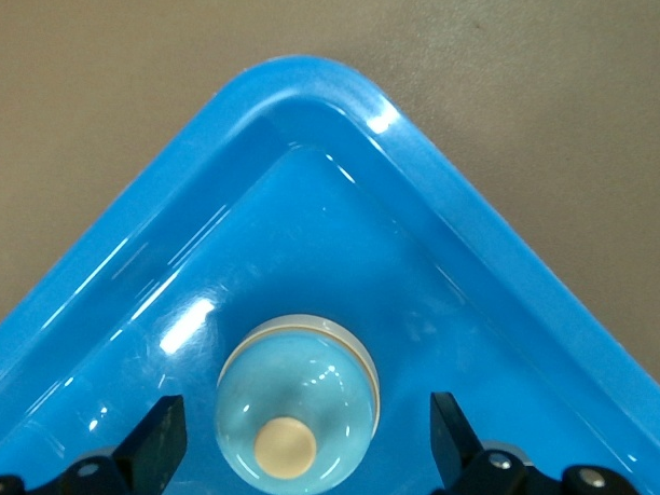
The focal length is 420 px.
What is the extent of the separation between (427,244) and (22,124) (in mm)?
170

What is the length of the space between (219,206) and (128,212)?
34 millimetres

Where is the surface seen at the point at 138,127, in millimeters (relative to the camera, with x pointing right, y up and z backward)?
(-77, 48, -167)

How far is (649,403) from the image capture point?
136 millimetres

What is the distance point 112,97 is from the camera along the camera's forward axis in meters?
0.167

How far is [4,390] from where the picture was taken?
0.498 feet

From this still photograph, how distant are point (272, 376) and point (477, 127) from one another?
120mm

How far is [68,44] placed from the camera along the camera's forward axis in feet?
0.544

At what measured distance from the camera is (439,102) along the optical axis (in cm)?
16.1

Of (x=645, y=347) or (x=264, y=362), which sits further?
(x=645, y=347)

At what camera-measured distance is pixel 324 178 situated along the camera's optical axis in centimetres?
16.4

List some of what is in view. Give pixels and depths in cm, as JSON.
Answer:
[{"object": "light blue dome bell", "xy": [297, 411], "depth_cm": 13.4}]

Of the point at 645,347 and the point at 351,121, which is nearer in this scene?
the point at 351,121

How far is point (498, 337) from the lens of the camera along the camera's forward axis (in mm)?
166

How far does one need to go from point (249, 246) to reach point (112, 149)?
2.69 inches

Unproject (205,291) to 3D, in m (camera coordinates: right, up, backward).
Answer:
(-0.051, -0.018, -0.171)

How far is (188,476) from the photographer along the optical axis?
0.179 m

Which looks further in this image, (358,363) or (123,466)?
(358,363)
